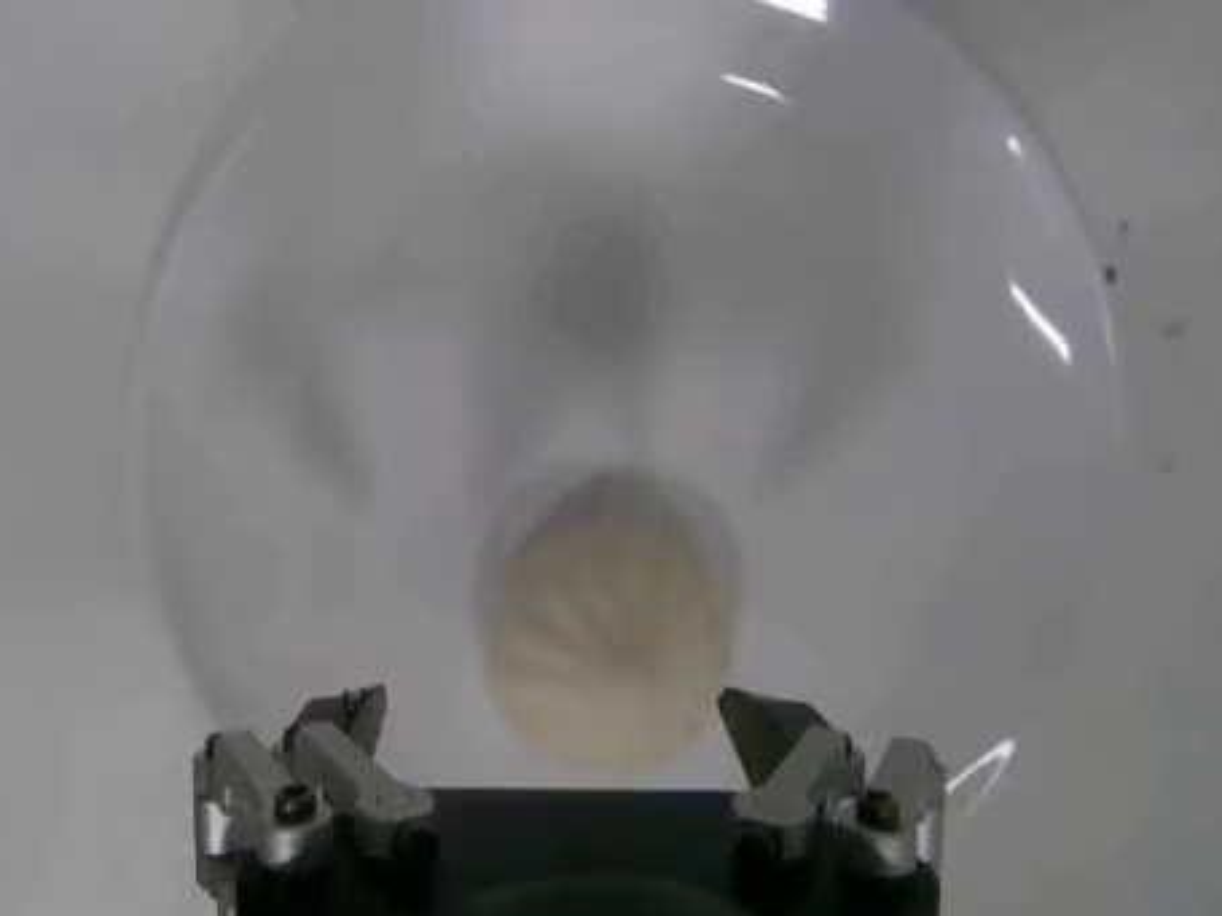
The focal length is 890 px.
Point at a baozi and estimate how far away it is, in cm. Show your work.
Pixel: (611, 629)
Opposite edges: (515, 727), (707, 536)
Size in the image = √((707 − 515)² + (727 − 536)²) = 271 px
Actual size ≈ 9.1 cm
Depth = focal length × actual size ÷ size in the image = 890 × 9.1 ÷ 271 = 29.9 cm
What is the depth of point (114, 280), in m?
0.278
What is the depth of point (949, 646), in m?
0.310
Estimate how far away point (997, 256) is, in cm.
29.4
